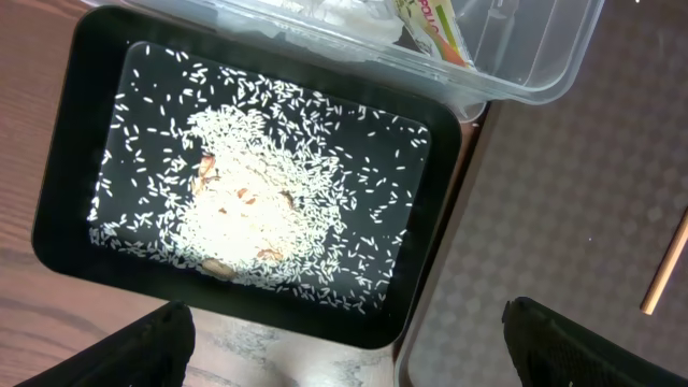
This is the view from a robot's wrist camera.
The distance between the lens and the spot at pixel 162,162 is 277 millimeters.
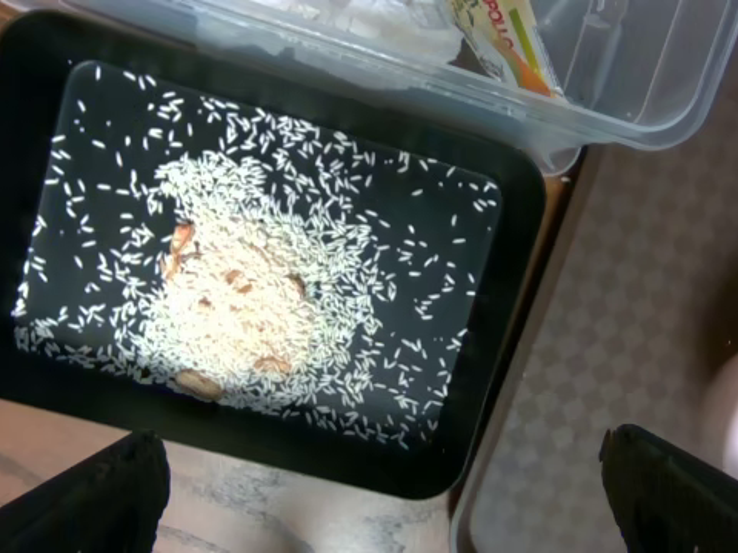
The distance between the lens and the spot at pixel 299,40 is 179 millimeters.
